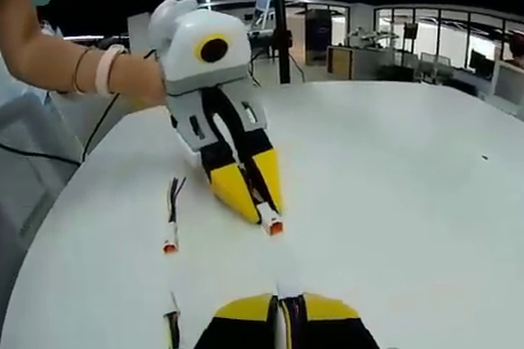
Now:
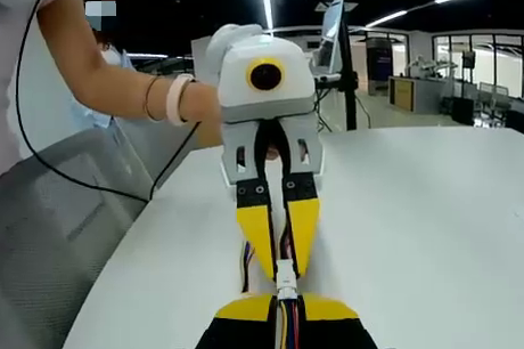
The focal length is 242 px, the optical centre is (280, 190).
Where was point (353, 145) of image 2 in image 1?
[291, 98]
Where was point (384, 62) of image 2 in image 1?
[323, 32]
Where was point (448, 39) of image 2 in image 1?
[391, 12]
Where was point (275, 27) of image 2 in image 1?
[213, 1]
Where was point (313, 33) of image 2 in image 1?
[251, 5]
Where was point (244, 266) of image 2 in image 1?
[171, 203]
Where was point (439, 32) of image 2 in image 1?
[382, 5]
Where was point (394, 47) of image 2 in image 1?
[334, 18]
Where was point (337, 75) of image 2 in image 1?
[270, 31]
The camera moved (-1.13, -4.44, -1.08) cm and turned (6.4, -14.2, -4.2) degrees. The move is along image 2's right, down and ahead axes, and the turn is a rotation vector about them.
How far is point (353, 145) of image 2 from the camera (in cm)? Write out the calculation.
Match in image 1: (291, 98)
Lens distortion: too large to triangulate
Depth ≈ 52.2 cm
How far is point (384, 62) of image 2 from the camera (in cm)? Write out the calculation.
Match in image 1: (323, 32)
Lens distortion: too large to triangulate
Depth ≈ 513.7 cm
